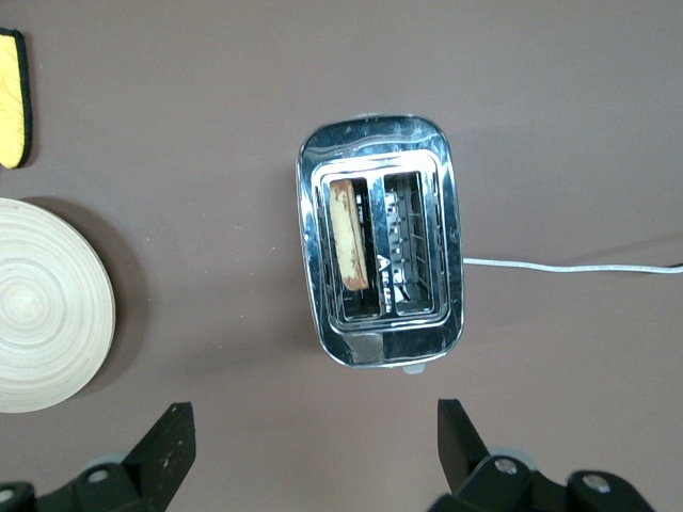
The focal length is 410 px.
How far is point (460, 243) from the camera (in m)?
0.41
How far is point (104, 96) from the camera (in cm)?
57.0
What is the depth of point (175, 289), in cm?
59.8
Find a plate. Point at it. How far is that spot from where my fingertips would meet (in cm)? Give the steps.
Where the fingertips would meet: pixel (316, 407), depth ≈ 16.4 cm
Plate: pixel (58, 309), depth ≈ 59.4 cm
Ahead = object depth - fingertip depth = 59.4 - 16.4 = 43.0 cm
Right of the fingertips ≈ -40.4 cm
Down from the fingertips ≈ 1.6 cm
Total distance = √(ahead² + right² + down²) = √(43.0² + (-40.4)² + 1.6²) = 59.0 cm
